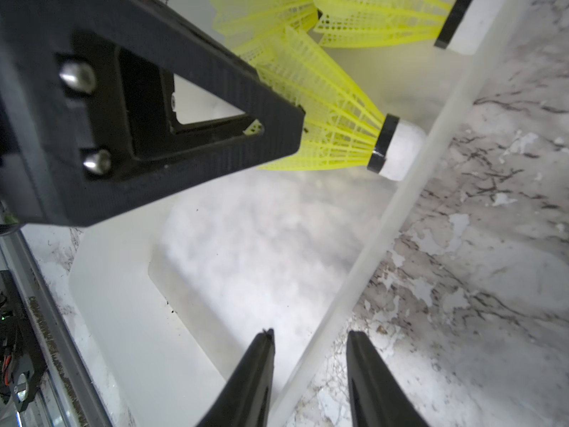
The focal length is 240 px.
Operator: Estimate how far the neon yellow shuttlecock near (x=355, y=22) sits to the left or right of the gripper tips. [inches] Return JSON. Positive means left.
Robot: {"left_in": -0.9}
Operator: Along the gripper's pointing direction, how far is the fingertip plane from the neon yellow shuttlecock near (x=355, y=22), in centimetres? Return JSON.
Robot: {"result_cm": 7.3}
